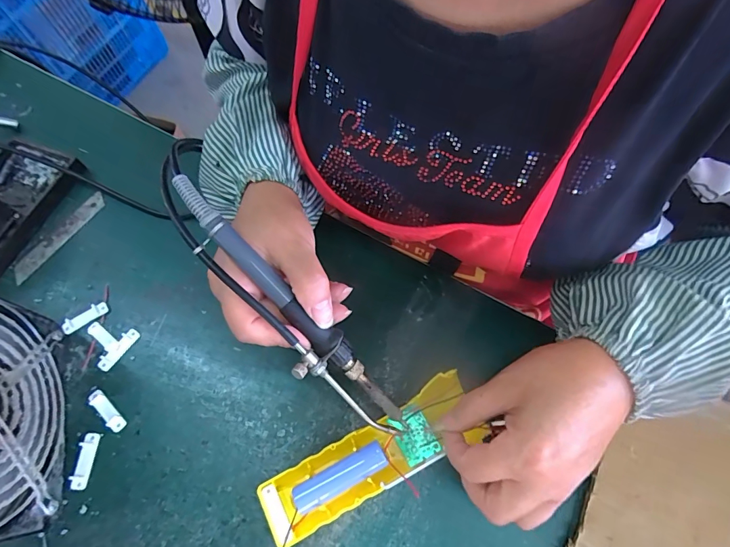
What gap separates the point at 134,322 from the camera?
33.8 centimetres

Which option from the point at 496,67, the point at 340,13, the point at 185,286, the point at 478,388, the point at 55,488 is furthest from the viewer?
the point at 185,286

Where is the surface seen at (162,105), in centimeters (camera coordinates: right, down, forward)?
(-71.6, -59.4, 143.6)

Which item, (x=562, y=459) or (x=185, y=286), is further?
(x=185, y=286)

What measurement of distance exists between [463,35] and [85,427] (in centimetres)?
35.8

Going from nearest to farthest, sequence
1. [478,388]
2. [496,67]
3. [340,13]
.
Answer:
[496,67], [340,13], [478,388]

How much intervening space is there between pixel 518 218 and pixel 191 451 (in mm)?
280

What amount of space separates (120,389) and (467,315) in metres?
0.286

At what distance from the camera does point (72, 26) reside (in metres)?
1.247

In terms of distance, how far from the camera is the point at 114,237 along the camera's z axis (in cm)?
37.7

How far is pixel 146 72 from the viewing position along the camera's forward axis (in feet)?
4.793

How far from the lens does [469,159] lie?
0.772ft

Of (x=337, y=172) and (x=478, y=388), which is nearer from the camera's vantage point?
(x=478, y=388)

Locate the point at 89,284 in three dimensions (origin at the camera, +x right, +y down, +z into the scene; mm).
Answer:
(-239, 10, 353)

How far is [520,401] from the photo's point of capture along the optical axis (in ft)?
0.766

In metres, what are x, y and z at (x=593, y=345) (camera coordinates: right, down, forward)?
(0.130, 0.041, 0.230)

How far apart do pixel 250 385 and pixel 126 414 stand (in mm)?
94

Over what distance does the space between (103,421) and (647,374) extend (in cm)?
36.8

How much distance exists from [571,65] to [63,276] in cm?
40.7

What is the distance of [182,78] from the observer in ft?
4.820

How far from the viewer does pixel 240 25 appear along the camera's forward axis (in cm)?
30.1

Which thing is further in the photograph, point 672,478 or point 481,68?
point 672,478

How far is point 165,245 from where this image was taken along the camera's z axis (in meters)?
0.371
